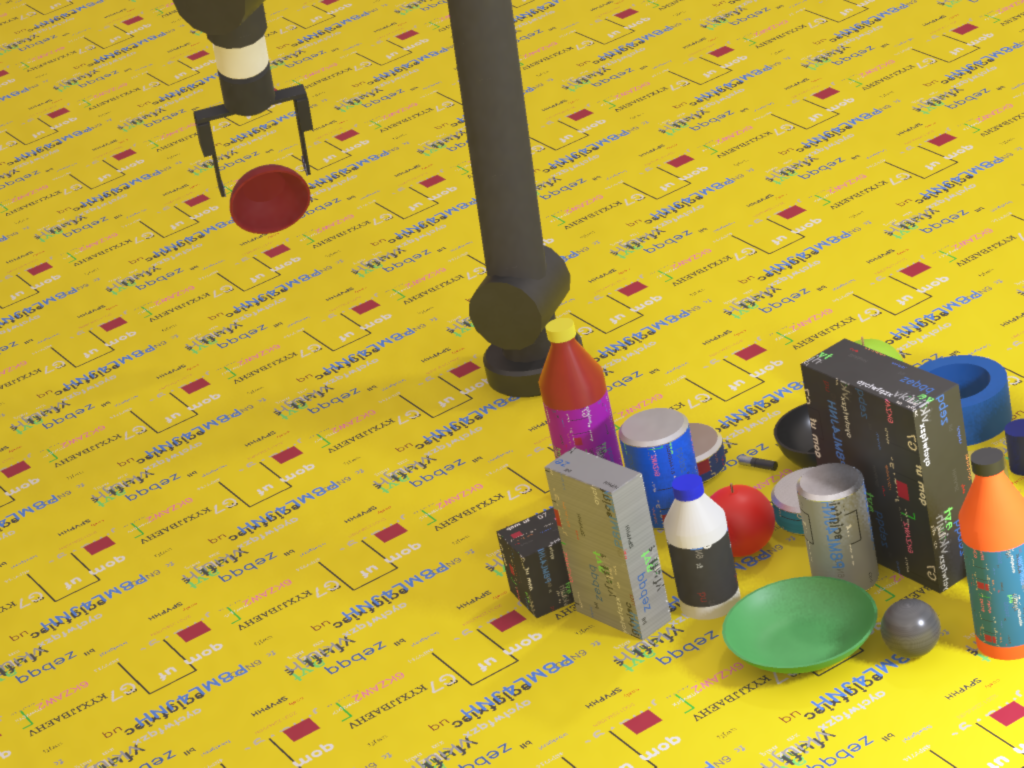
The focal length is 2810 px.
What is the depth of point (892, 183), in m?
3.54
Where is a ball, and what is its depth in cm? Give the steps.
Position in the image: (910, 628)
Opposite edges: (889, 607), (931, 649)
Size in the image = √((931 - 889)² + (649 - 607)²) = 59 px
Physical size ≈ 5.6 cm
Depth = focal length × physical size / size in the image = 2810 × 5.6 / 59 = 266.7 cm
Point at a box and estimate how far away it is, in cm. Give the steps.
Position in the image: (896, 454)
Opposite edges: (875, 351), (913, 580)
Size in the image = √((913 - 875)² + (580 - 351)²) = 232 px
Physical size ≈ 23.1 cm
Depth = focal length × physical size / size in the image = 2810 × 23.1 / 232 = 279.8 cm
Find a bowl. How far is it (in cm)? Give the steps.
Position in the image: (800, 624)
Opposite edges: (723, 637), (876, 612)
Size in the image = √((876 - 723)² + (637 - 612)²) = 155 px
Physical size ≈ 15.0 cm
Depth = focal length × physical size / size in the image = 2810 × 15.0 / 155 = 271.9 cm
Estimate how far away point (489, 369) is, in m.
3.26
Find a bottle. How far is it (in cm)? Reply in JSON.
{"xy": [994, 556], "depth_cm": 258.1}
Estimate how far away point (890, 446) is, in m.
2.71
